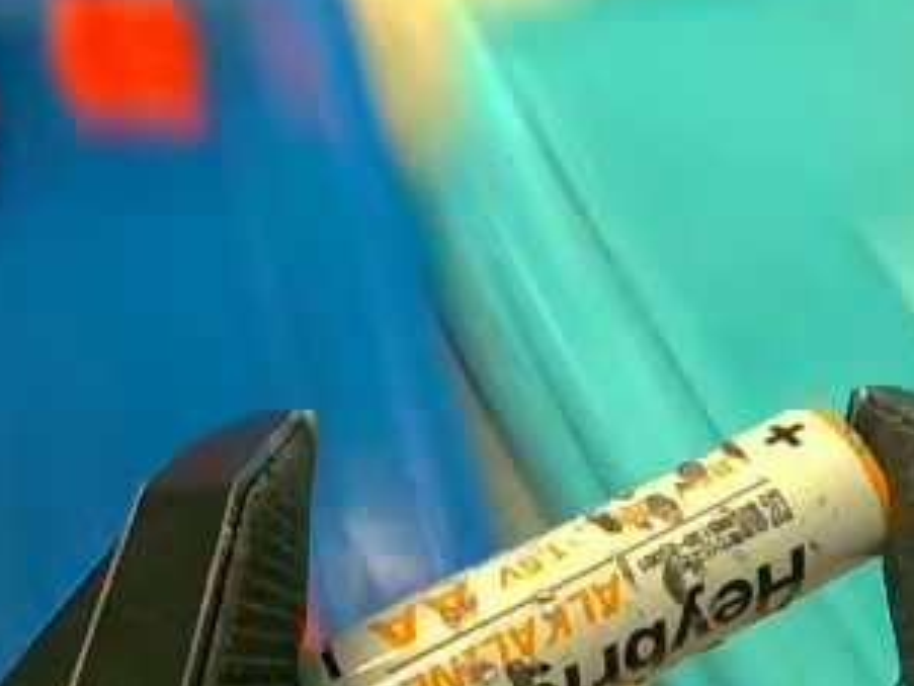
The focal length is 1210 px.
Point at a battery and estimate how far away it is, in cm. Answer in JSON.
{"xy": [596, 611], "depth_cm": 8.9}
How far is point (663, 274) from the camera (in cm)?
22.7
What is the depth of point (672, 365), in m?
0.22
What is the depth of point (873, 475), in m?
0.10
